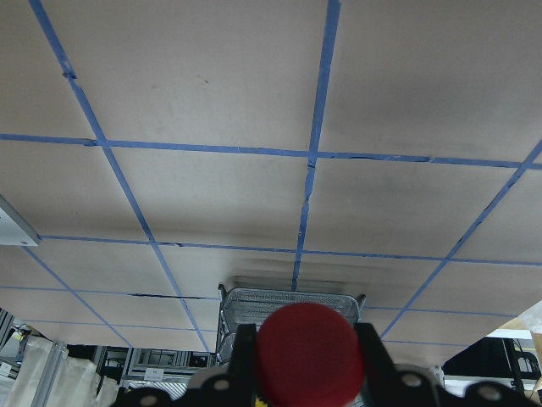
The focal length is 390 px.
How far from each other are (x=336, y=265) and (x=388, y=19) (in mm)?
445

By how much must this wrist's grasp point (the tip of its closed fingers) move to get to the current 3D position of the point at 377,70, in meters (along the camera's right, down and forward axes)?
(0.080, -0.177, 0.188)

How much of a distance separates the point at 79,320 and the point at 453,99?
103.3 cm

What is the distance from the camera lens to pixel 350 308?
78.5 centimetres

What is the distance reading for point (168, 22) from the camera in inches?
12.69

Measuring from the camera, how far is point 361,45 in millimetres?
329

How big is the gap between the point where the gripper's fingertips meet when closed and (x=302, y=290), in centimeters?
62.7

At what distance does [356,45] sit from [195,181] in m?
0.263

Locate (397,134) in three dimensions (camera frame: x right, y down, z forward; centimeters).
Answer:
(13.0, -7.4, 41.1)

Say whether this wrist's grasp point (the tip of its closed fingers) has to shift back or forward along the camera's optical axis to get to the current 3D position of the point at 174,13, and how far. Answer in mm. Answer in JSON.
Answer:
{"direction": "forward", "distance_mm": 156}

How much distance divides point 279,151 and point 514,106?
0.772 feet

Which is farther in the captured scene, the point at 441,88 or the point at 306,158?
the point at 306,158

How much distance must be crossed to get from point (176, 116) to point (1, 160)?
0.828 ft

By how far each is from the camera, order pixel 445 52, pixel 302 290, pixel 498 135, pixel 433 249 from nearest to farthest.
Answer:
pixel 445 52, pixel 498 135, pixel 433 249, pixel 302 290

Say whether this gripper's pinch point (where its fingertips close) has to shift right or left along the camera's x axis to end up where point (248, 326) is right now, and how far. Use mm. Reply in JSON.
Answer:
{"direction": "left", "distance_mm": 22}

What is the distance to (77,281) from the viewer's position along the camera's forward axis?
0.800 m

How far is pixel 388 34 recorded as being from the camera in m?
0.320

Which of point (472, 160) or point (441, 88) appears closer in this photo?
point (441, 88)

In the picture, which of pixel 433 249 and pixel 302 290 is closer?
pixel 433 249

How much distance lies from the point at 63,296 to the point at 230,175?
628 millimetres

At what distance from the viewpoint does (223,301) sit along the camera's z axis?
31.14 inches

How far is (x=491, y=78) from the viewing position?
0.349 metres

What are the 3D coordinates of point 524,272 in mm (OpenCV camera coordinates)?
(422, 113, 658)

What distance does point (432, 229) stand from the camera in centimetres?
56.0

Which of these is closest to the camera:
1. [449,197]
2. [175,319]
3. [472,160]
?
[472,160]

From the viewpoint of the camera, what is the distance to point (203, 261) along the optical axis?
2.269ft

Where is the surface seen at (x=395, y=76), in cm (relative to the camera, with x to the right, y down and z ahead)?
(11.0, -11.5, 35.3)
